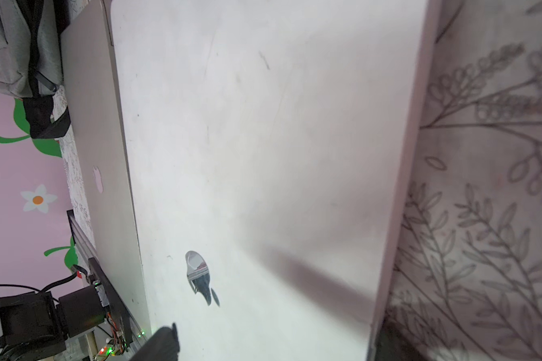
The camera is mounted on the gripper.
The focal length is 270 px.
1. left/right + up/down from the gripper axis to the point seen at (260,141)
left by 0.6 cm / up by 5.6 cm
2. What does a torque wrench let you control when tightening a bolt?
How much torque is applied
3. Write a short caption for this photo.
A small shiny silver shape on a broad white surface, beside a leaf-patterned background.
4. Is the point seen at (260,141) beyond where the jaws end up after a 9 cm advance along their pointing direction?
no
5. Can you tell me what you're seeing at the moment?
I see a large white surface with a small mirror-like silver shape on it, a flat grey panel next to it, a pink area with a white flower, some dark equipment with small lights, and a pale leaf pattern on the other side.
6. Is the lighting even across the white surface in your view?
No, a soft dark shadow falls across part of it.
